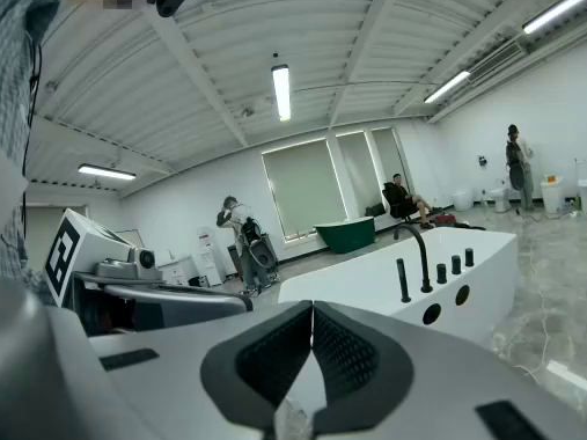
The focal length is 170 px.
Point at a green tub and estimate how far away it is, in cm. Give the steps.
Pixel: (343, 236)
Edge pixels: (323, 240), (374, 231)
Size in the image = sqrt((374 - 323)^2 + (240 - 231)^2) = 52 px
Real size ≈ 107.3 cm
Depth = focal length * real size / size in the image = 170 * 107.3 / 52 = 350.8 cm
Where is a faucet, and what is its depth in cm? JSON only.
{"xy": [422, 247], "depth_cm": 65.9}
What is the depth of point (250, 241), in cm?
244.6
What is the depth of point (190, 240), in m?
3.633
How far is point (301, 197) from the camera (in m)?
4.019
